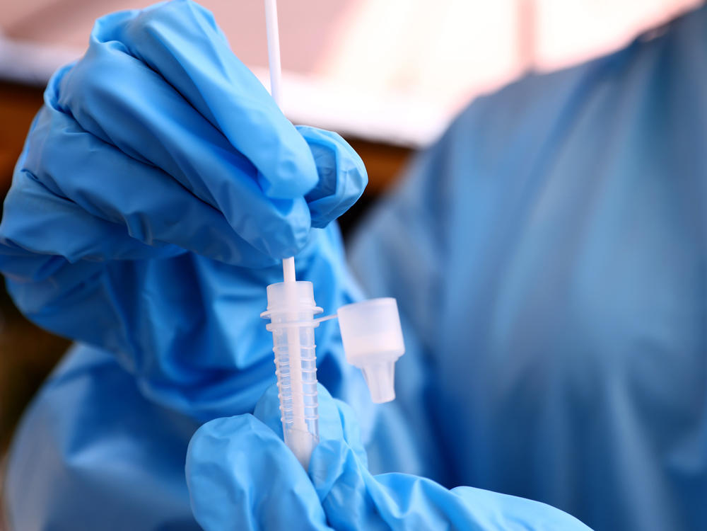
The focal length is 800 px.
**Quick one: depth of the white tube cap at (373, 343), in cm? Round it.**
~19 centimeters

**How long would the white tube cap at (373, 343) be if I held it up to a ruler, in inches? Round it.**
~1 inch

